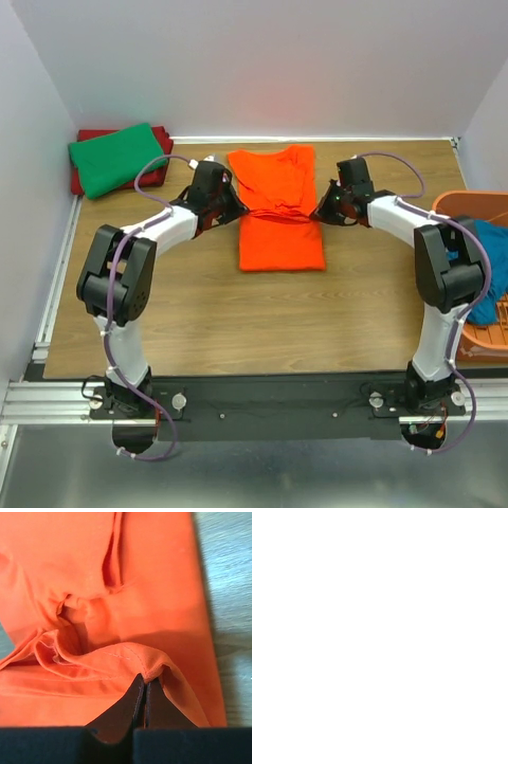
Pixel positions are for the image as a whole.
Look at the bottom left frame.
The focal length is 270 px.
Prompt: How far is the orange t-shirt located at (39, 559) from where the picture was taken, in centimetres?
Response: 22.0 cm

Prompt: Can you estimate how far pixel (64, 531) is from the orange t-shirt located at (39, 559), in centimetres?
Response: 3.4 cm

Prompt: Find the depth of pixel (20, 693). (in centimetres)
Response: 22.4 cm

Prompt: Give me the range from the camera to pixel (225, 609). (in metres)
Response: 0.153 m

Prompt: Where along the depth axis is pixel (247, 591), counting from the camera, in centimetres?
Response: 14.3 cm

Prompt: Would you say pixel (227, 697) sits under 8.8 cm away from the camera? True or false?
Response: False

